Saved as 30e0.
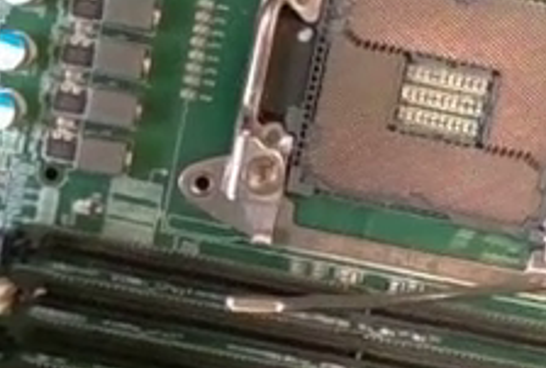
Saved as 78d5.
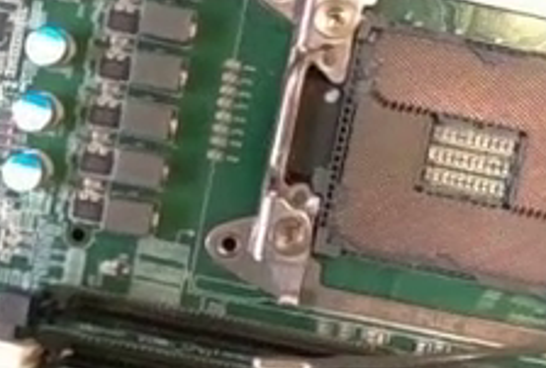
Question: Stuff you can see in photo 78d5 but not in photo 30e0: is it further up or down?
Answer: up

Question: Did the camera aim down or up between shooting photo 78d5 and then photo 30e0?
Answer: down

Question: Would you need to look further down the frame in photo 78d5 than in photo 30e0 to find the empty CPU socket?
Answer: yes

